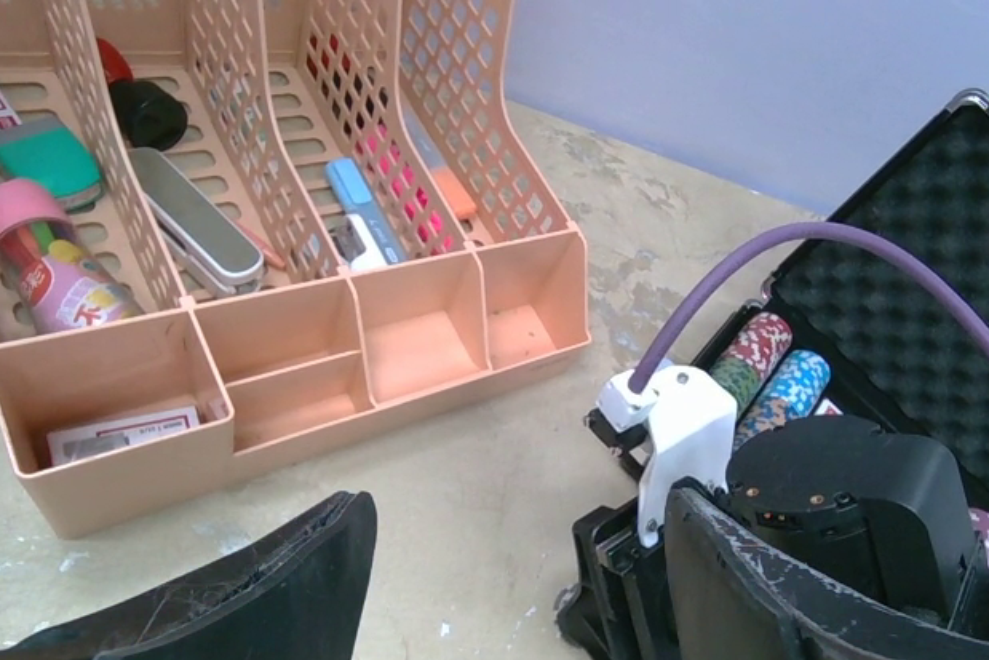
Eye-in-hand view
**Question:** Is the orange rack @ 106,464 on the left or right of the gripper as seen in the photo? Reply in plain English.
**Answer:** Aligning the TCP with the orange rack @ 106,464 requires a shift to the left.

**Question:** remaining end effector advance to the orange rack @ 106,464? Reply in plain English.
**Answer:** Looking down the gripper's axis, the fingertips are behind the orange rack @ 106,464 by 9.1 cm.

